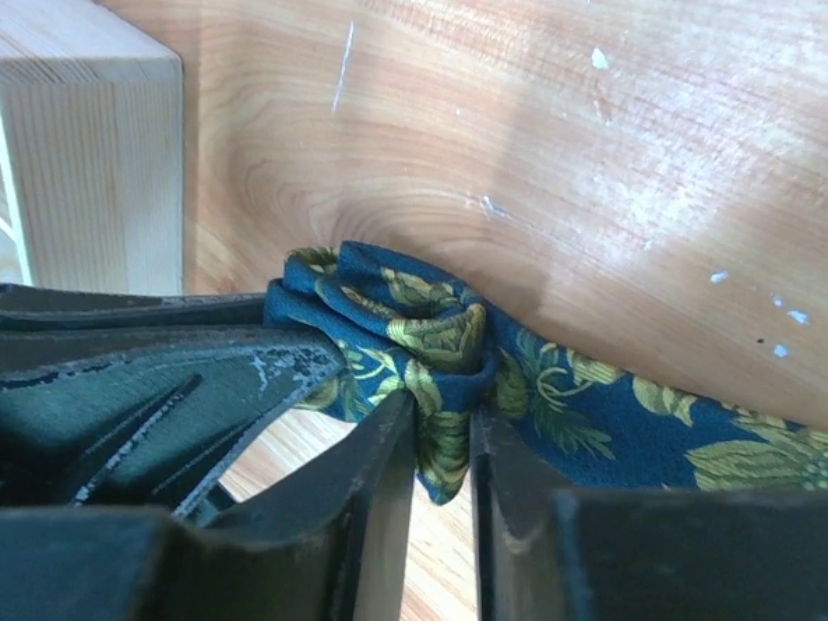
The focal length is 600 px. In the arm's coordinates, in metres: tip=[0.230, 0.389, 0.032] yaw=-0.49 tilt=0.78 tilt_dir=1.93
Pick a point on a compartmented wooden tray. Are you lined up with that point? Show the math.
Compartmented wooden tray: pixel (34, 91)
Where the gripper would land if lowered vertically: (483, 377)
Error right in the image ≈ -0.119 m
Error up in the image ≈ 0.074 m
Image right, in the arm's axes = (cos(yaw), sin(yaw)) = (cos(-0.49), sin(-0.49)) = (0.882, -0.471)
Image up, in the arm's axes = (-sin(yaw), cos(yaw)) = (0.471, 0.882)
Move = error right × image right + error up × image up = -0.119 × (0.882, -0.471) + 0.074 × (0.471, 0.882) = (-0.070, 0.121) m
Target = tip + move = (0.230, 0.389) + (-0.070, 0.121) = (0.160, 0.510) m
Distance to move = √((-0.070)² + 0.121²) = 0.140 m
Lined up (within 0.02 m)? 0.140 ≥ 0.02, so no
